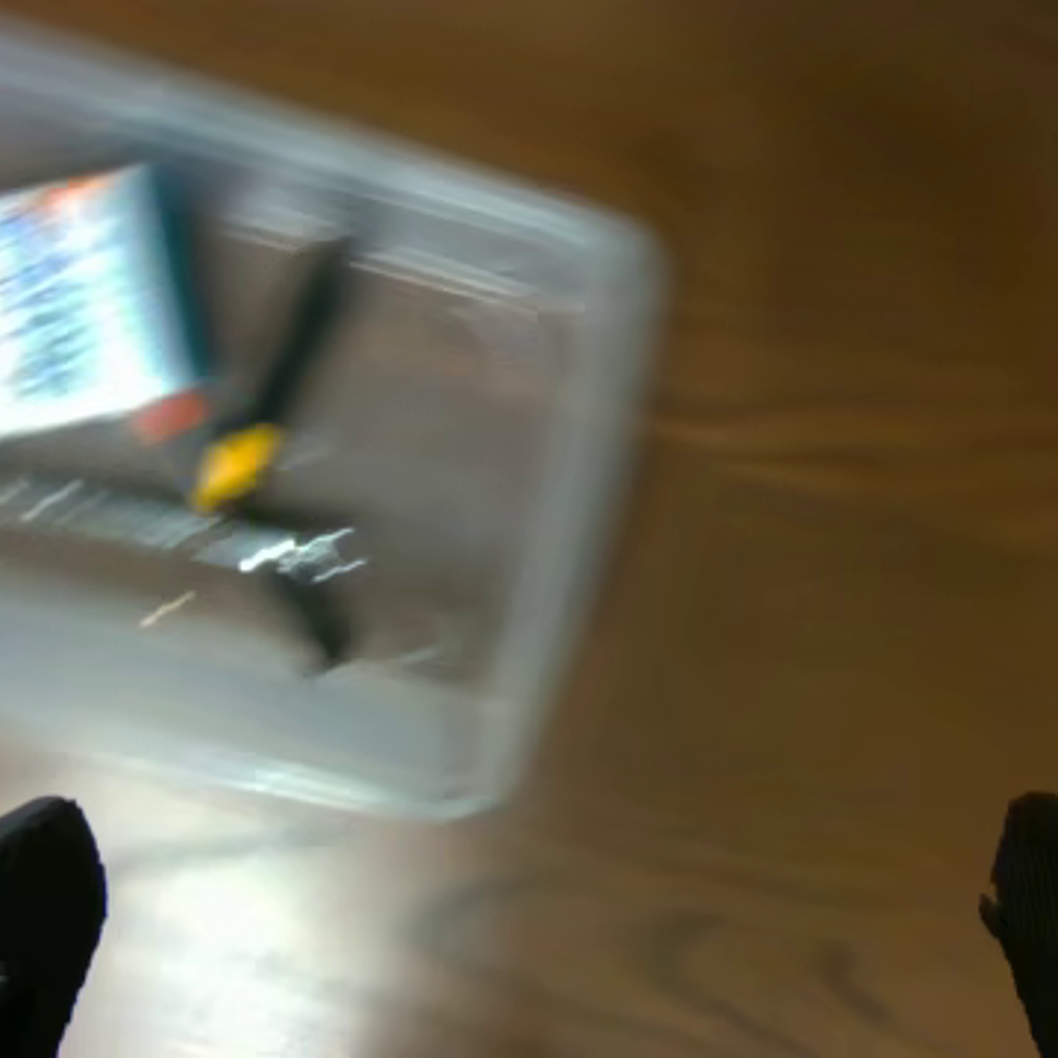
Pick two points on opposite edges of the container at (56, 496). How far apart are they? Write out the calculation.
True size ~ 26.3 cm
Opposite edges: (7, 735), (147, 65)
Apparent size = sqrt((147 - 7)**2 + (735 - 65)**2) = 684 px
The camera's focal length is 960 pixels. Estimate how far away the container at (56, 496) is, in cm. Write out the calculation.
Depth = focal length * true size / apparent size = 960 * 26.3 / 684 = 36.9 cm
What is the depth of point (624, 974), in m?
0.393
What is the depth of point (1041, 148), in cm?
38.1
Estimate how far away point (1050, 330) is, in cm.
38.6
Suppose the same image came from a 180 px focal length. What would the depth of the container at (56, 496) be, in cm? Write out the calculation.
Depth = focal length * true size / apparent size = 180 * 26.3 / 684 = 6.9 cm
